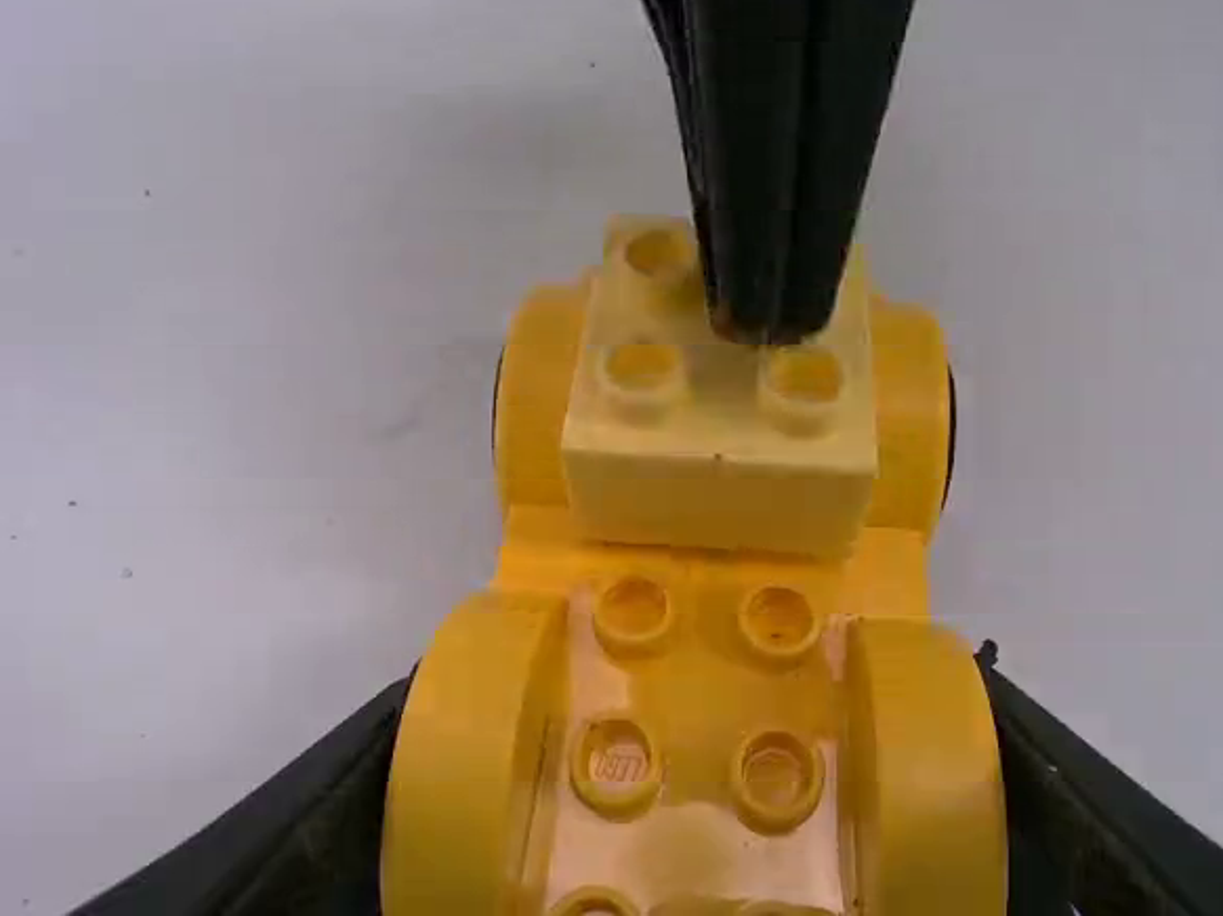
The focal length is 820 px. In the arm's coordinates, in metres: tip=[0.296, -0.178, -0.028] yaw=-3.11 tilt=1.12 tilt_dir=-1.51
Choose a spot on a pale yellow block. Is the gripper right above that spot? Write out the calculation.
Pale yellow block: at (717, 494)
Spot straight below the gripper: (692, 717)
Gap right in the image ≈ 0.004 m
Gap up in the image ≈ 0.017 m
Image right, in the arm's axes = (cos(yaw), sin(yaw)) = (cos(-3.11), sin(-3.11)) = (-1.000, -0.032)
Image up, in the arm's axes = (-sin(yaw), cos(yaw)) = (0.032, -1.000)
Move = gap right · image right + gap up · image up = 0.004 · (-1.000, -0.032) + 0.017 · (0.032, -1.000) = (-0.003, -0.017) m
Target = tip + move = (0.296, -0.178) + (-0.003, -0.017) = (0.293, -0.195) m
Distance to move = √((-0.003)² + (-0.017)²) = 0.017 m
Lined up (within 0.02 m)? 0.017 < 0.02, so yes
